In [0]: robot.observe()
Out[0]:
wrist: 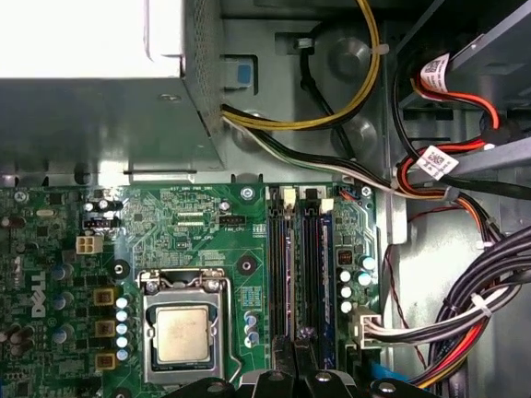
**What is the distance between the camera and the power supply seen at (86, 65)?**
about 3.1 inches

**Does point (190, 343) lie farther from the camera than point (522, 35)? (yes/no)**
yes

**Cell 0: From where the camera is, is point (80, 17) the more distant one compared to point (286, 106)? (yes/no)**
no

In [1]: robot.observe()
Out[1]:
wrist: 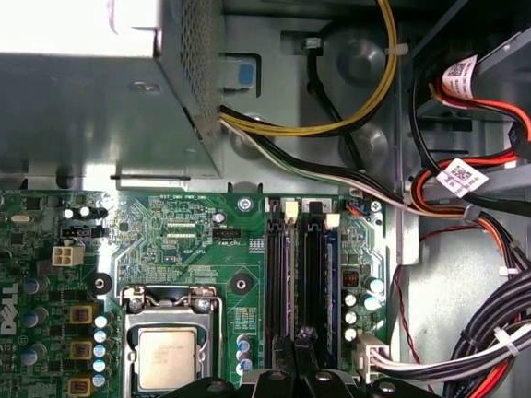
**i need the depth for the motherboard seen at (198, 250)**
about 7.8 inches

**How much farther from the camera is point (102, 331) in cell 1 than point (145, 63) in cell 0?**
4.3 inches

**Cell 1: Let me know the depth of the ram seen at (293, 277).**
about 7.6 inches

